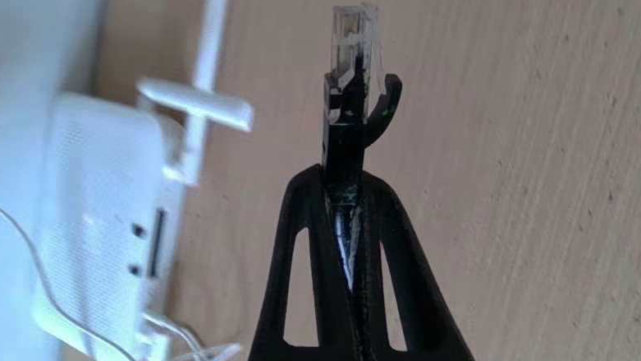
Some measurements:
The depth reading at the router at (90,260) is 0.39 m.
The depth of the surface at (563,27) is 0.29 m.
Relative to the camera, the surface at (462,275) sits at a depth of 0.31 m.
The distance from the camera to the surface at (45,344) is 0.44 m.
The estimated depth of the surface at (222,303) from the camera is 0.38 m.
